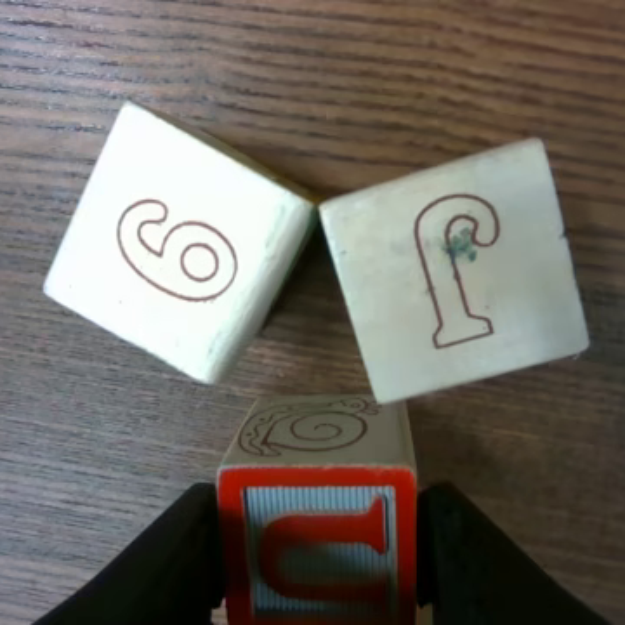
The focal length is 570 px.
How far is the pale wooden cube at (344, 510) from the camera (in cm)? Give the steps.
Physical size ≈ 2.8 cm
Edge pixels: (219, 510), (415, 510)
Size in the image = 415 - 219 = 196 px
Distance from the camera = focal length * physical size / size in the image = 570 * 2.8 / 196 = 8.1 cm
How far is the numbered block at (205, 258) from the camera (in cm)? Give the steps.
Physical size ≈ 3.0 cm
Edge pixels: (83, 194), (275, 295)
Size in the image = sqrt((275 - 83)^2 + (295 - 194)^2) = 217 px
Distance from the camera = focal length * physical size / size in the image = 570 * 3.0 / 217 = 7.9 cm
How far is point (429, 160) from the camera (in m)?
0.101
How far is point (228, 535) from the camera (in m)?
0.082
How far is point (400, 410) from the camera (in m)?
0.099
